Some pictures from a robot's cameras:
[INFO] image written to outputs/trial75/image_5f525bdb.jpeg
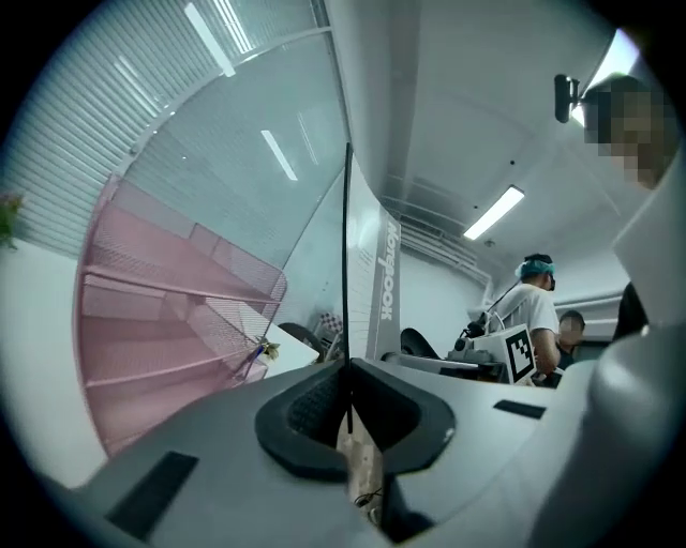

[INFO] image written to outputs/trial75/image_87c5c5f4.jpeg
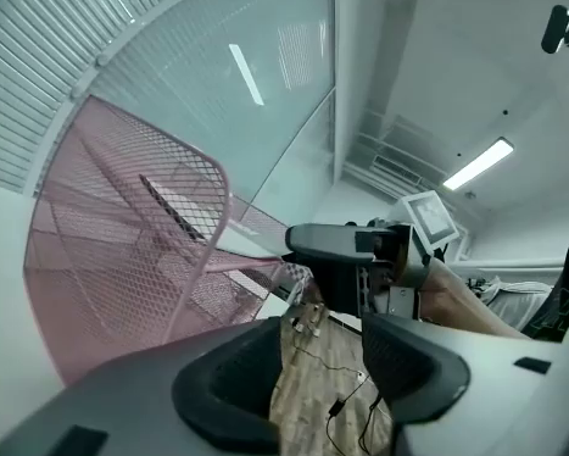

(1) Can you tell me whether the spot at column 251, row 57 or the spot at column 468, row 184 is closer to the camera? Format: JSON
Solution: {"answer": "spot at column 251, row 57"}
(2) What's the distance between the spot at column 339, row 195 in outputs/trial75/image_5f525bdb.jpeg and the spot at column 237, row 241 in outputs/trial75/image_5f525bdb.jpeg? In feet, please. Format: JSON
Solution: {"answer_ft": 4}
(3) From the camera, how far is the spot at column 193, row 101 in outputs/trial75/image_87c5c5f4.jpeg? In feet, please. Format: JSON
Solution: {"answer_ft": 2}
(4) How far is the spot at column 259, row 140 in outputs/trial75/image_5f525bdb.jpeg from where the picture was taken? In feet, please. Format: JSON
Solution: {"answer_ft": 2}
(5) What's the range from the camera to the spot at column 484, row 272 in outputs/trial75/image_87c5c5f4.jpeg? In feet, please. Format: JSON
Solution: {"answer_ft": 6}
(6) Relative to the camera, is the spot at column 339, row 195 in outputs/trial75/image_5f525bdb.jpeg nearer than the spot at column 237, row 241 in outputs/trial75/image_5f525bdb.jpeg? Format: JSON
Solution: {"answer": false}
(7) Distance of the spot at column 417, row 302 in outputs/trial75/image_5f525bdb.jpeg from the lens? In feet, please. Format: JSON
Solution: {"answer_ft": 11}
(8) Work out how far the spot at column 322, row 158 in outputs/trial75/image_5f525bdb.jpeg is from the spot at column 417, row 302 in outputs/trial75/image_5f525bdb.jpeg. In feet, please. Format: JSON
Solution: {"answer_ft": 10}
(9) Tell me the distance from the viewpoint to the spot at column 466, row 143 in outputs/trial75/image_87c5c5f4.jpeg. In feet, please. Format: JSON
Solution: {"answer_ft": 5}
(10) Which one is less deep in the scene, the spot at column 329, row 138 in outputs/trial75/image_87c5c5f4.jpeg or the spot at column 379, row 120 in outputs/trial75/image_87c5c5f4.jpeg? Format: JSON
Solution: {"answer": "spot at column 329, row 138 in outputs/trial75/image_87c5c5f4.jpeg"}
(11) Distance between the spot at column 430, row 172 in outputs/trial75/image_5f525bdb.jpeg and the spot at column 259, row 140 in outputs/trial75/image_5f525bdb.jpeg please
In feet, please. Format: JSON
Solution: {"answer_ft": 8}
